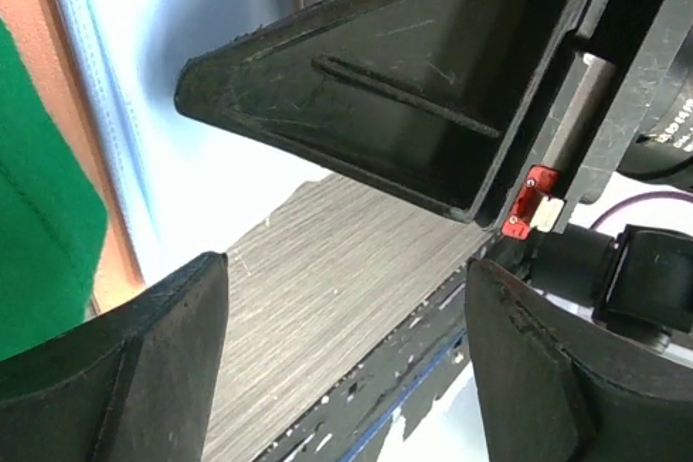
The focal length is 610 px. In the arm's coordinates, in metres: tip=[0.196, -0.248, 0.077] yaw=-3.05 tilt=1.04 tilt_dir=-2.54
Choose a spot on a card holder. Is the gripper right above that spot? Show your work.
Card holder: pixel (165, 33)
Spot straight below the gripper: (176, 204)
Offset right in the picture ~ 0.000 m
Offset up in the picture ~ 0.050 m
Picture right, in the arm's axes = (cos(yaw), sin(yaw)) = (cos(-3.05), sin(-3.05)) = (-0.996, -0.091)
Picture up, in the arm's axes = (-sin(yaw), cos(yaw)) = (0.091, -0.996)
Move = offset right * picture right + offset up * picture up = 0.000 * (-0.996, -0.091) + 0.050 * (0.091, -0.996) = (0.005, -0.050) m
Target = tip + move = (0.196, -0.248) + (0.005, -0.050) = (0.201, -0.298) m
Length of the move = sqrt(0.005**2 + (-0.050)**2) = 0.050 m
Lined up (within 0.02 m)? 0.050 >= 0.02, so no
